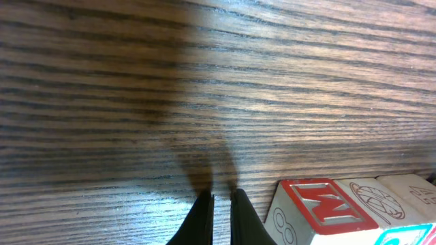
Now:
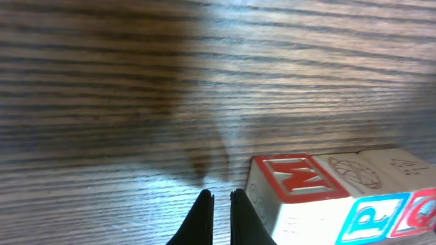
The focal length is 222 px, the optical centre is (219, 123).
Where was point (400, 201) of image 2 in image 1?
[423, 231]
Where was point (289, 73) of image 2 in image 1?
[323, 103]
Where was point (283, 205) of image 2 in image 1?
[315, 235]
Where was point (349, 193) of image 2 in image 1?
[377, 224]
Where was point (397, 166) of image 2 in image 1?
[416, 194]
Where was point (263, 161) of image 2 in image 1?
[290, 186]
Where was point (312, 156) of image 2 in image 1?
[334, 181]
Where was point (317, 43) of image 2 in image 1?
[352, 76]
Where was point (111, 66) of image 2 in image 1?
[155, 93]
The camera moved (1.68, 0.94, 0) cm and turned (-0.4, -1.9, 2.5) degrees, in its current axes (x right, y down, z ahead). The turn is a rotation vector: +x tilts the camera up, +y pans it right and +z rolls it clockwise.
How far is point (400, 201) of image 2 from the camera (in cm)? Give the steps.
Match in image 1: (423, 231)
Lens distortion: small
Corrected for the turn = (423, 231) rotated by (0.4, 1.9, -2.5) degrees = (441, 223)
Parallax in x = 441 − 400 = 41 px
Pixels from centre = 441 − 219 = 222 px
Depth = (focal length × move right − pixels from centre × move ahead) ÷ parallax = (222 × 1.68 − 222 × 0) ÷ 41 = (372.96 − 0) ÷ 41 = 372.96 ÷ 41 = 9.1 cm
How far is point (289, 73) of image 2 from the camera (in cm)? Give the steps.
Match in image 1: (323, 103)
Lens distortion: small
Corrected for the turn = (323, 103) rotated by (0.4, 1.9, -2.5) degrees = (331, 96)
Parallax in x = 331 − 289 = 42 px
Pixels from centre = 331 − 219 = 112 px
Depth = (focal length × move right − pixels from centre × move ahead) ÷ parallax = (222 × 1.68 − 112 × 0) ÷ 42 = (372.96 − 0) ÷ 42 = 372.96 ÷ 42 = 8.9 cm
